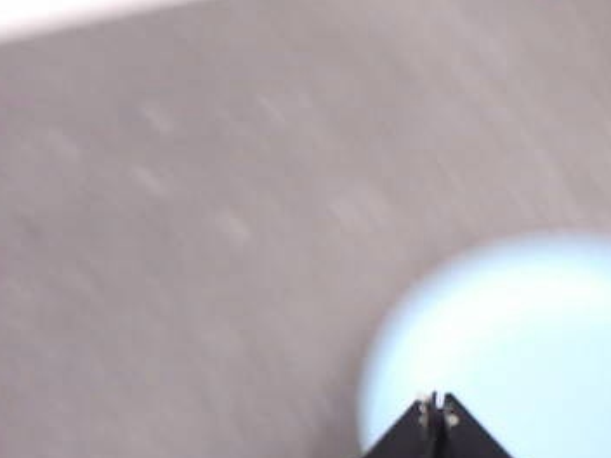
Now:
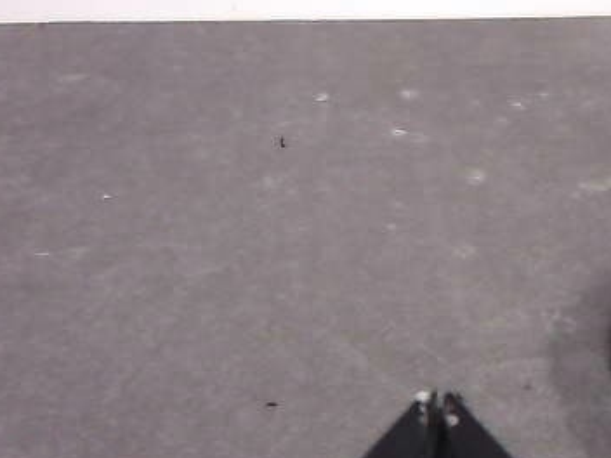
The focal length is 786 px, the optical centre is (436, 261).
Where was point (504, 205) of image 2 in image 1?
[260, 259]
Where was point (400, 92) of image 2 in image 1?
[144, 116]
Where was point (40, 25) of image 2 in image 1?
out of view
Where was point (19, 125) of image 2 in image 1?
out of view
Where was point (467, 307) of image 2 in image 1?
[227, 411]
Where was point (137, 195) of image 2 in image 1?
out of view
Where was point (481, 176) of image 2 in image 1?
[236, 222]
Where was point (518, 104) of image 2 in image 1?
[271, 109]
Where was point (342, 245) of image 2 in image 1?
[95, 357]
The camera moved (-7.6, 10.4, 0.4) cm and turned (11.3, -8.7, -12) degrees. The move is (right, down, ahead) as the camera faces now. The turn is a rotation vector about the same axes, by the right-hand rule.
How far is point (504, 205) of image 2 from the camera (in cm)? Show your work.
In image 1: (260, 259)
Lens distortion: small
With the camera's turn undone = (260, 259) rotated by (-11.3, 8.7, 12) degrees = (368, 389)
Parallax in y = 389 - 205 = 184 px
Pixels from centre = 389 - 261 = 128 px
Depth = (focal length * move down - pixels from centre * move ahead) / parallax = (786 * 10.4 - 128 * 0.4) / 184 = (8174.4 - 51.2) / 184 = 8123.2 / 184 = 44.1 cm
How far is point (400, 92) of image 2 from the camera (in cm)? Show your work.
In image 1: (144, 116)
Lens distortion: small
With the camera's turn undone = (144, 116) rotated by (-11.3, 8.7, 12) degrees = (296, 233)
Parallax in y = 233 - 92 = 141 px
Pixels from centre = 233 - 261 = -28 px
Depth = (focal length * move down - pixels from centre * move ahead) / parallax = (786 * 10.4 - (-28) * 0.4) / 141 = (8174.4 - (-11.2)) / 141 = 8185.6 / 141 = 58.1 cm
